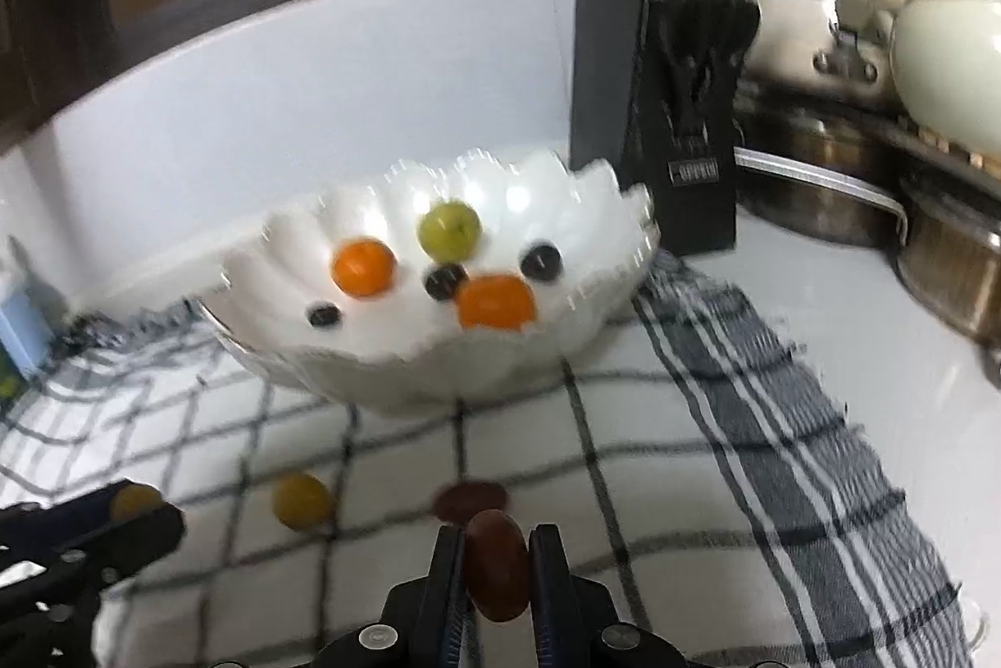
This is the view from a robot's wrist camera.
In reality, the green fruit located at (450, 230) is 1.9 inches wide.
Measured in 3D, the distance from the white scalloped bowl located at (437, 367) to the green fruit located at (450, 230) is 7.1 inches.
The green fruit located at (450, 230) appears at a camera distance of 13.8 inches.
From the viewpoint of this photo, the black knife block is 10.9 inches away.
